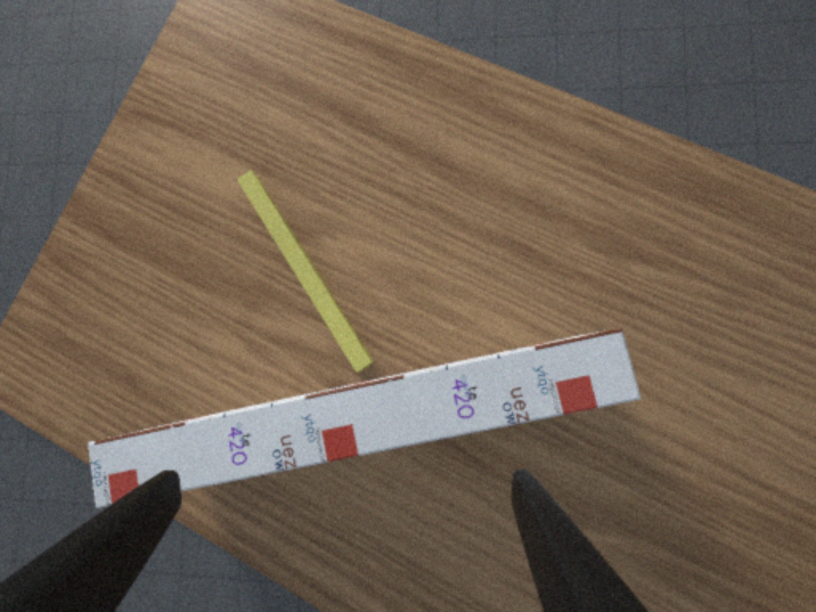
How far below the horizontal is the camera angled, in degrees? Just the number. 81
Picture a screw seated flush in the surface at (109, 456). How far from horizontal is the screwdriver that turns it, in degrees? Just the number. 90
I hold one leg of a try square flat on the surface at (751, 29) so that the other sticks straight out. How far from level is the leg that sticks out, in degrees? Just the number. 90
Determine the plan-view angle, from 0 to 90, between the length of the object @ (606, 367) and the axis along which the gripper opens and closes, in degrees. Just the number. 12
